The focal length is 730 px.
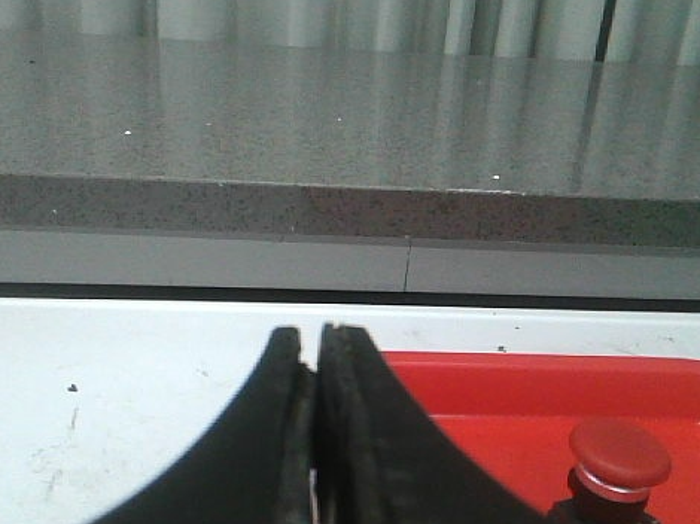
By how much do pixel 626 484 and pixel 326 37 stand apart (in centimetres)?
93.9

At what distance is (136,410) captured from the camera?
1.379 ft

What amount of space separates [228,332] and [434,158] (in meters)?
0.22

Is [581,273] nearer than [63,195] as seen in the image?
No

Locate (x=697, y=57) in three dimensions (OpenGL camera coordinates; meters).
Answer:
(0.546, 0.323, -1.160)

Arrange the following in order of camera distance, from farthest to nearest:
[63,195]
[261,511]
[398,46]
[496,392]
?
1. [398,46]
2. [63,195]
3. [496,392]
4. [261,511]

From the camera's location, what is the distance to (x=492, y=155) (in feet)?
2.01

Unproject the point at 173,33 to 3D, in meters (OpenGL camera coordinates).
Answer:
(-0.266, 0.344, -1.074)

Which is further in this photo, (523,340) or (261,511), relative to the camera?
(523,340)

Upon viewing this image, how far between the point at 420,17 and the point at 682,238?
2.232 ft

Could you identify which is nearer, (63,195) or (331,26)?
(63,195)

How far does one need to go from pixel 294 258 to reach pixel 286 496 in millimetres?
476

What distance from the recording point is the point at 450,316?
553 millimetres

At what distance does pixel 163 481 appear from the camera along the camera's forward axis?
0.07 m

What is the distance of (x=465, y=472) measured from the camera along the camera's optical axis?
7.8 cm

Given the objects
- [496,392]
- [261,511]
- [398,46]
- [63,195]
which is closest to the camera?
[261,511]

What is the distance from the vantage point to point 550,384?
0.44 m

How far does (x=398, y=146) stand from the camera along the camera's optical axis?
2.038ft

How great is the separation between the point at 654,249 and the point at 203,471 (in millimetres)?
543

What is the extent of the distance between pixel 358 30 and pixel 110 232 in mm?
705

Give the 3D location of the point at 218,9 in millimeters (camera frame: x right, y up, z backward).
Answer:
(-197, 378, -1068)

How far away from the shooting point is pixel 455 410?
0.43m

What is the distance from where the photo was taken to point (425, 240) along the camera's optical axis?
545 millimetres
